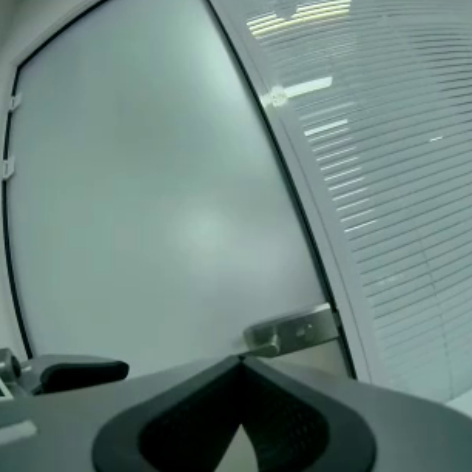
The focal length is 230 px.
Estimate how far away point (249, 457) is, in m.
0.424
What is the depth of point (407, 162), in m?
0.399
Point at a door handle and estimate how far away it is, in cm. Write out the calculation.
Position in the image: (298, 330)
Edges: (248, 345), (337, 319)
Size in the image = sqrt((337 - 248)^2 + (345 - 319)^2) = 93 px
Actual size: about 17.4 cm
Distance = focal length * actual size / size in the image = 230 * 17.4 / 93 = 43.0 cm
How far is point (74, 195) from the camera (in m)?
0.535
